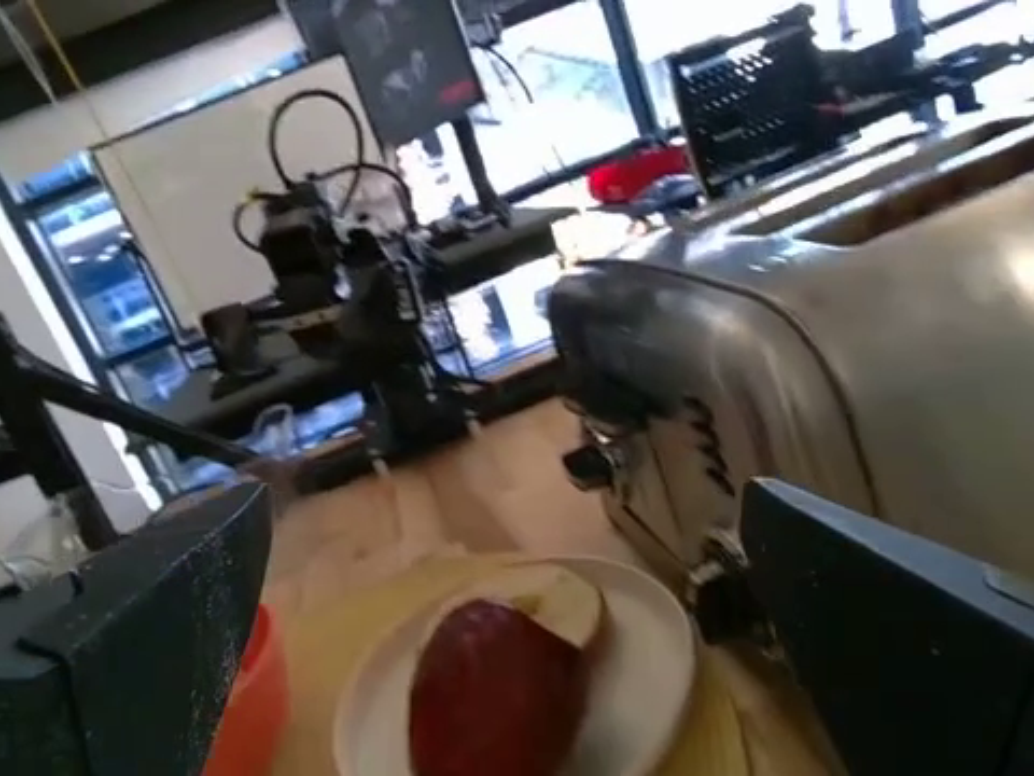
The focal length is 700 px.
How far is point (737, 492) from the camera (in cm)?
25.5
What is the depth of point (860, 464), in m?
0.213
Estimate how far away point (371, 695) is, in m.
0.390
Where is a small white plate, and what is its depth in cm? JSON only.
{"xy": [643, 669], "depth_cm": 33.7}
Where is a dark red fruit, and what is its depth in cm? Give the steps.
Pixel: (500, 682)
Edge pixels: (412, 687), (587, 687)
Size in pixels = 587 - 412 = 175 px
True size ≈ 7.4 cm
Depth = focal length * true size / size in pixels = 700 * 7.4 / 175 = 29.6 cm
